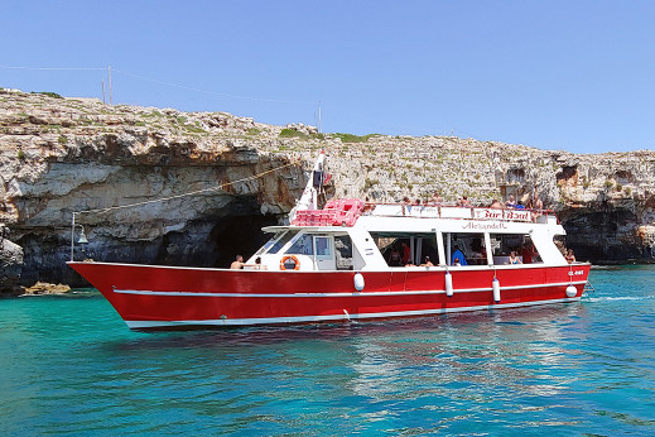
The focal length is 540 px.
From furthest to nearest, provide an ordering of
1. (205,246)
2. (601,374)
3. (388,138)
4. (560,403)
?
(388,138), (205,246), (601,374), (560,403)

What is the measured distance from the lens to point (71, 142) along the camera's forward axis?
2646 centimetres

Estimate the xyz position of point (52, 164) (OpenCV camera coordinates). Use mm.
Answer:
(-13623, -2660, 27137)

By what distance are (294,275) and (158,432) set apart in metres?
7.29

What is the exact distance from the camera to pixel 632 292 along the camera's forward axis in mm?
24844

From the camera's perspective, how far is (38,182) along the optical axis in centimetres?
2713

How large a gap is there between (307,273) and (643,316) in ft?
36.3

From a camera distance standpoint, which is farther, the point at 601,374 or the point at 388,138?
the point at 388,138

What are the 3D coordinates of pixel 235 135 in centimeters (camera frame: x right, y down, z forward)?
(-525, -472, 3104)

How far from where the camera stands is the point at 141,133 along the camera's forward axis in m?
27.1

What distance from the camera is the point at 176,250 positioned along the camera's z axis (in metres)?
34.4

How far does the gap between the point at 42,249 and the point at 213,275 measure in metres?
21.0

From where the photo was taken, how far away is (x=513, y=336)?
541 inches

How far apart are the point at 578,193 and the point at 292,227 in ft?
112

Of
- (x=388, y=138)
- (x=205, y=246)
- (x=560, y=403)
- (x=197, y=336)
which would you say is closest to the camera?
(x=560, y=403)

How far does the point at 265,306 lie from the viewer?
14293 millimetres

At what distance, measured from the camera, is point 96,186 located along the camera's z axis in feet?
95.2

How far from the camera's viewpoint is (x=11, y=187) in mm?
26601

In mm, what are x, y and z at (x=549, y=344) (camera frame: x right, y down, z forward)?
(5245, 2964, 12773)

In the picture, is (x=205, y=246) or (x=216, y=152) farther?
(x=205, y=246)

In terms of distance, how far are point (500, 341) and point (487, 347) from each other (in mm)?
902

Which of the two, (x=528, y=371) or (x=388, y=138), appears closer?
(x=528, y=371)

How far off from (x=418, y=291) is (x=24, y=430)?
36.8ft
